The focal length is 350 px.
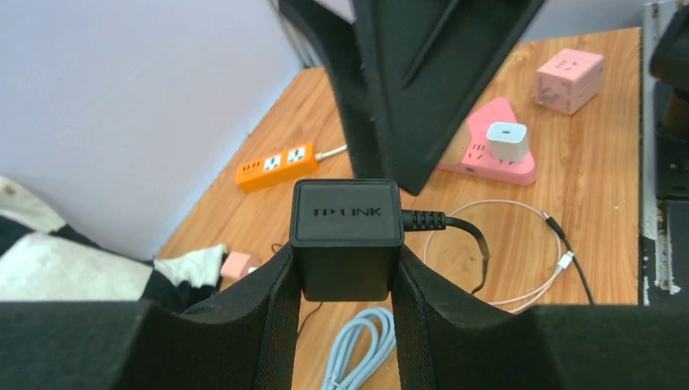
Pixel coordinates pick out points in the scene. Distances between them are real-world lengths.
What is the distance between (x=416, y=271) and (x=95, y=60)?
0.687 metres

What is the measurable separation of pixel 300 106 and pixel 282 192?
0.267m

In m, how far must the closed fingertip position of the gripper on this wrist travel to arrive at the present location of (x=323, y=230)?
0.051

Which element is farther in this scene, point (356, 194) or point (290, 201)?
point (290, 201)

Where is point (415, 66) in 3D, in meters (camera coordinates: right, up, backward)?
(0.021, 0.044, -0.116)

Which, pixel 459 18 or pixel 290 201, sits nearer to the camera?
pixel 459 18

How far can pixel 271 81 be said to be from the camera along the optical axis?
87.9cm

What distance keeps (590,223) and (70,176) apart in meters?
0.737

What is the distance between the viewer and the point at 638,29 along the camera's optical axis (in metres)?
0.550

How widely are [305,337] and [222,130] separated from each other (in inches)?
30.72

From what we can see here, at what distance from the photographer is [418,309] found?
0.075 meters

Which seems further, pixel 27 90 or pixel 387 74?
pixel 27 90

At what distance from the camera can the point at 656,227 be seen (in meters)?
0.360

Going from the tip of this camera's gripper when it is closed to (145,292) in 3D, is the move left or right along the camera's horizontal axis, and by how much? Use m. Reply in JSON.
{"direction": "left", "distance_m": 0.277}

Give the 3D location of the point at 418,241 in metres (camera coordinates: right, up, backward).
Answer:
(0.087, -0.056, -0.456)

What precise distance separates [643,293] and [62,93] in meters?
0.794

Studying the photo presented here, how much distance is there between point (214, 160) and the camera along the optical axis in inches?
30.03

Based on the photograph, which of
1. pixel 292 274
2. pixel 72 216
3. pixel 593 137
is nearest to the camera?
pixel 292 274

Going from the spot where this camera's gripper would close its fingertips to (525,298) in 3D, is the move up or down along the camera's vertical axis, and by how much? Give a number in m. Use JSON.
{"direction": "down", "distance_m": 0.085}

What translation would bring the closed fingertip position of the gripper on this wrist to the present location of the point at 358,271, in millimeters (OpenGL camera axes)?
(3, -4, 42)

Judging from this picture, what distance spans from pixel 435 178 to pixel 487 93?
197 millimetres

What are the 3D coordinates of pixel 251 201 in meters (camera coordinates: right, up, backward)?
(-0.183, -0.006, -0.646)

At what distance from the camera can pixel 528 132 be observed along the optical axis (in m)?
0.501

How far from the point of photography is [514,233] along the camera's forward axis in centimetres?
41.2

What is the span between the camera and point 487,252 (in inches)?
15.33

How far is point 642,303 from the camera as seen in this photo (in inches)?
12.68

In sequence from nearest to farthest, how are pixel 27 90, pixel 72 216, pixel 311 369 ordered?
pixel 311 369 < pixel 27 90 < pixel 72 216
